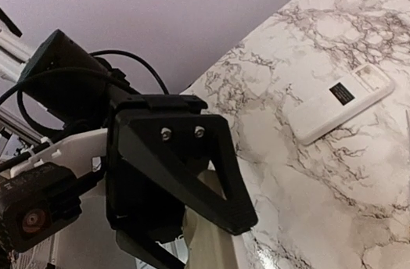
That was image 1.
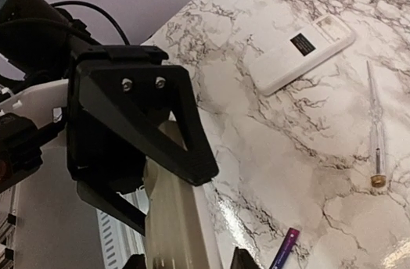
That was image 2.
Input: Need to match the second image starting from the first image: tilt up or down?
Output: down
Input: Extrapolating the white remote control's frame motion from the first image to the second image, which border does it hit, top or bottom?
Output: top
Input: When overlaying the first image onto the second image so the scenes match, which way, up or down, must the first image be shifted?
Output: up
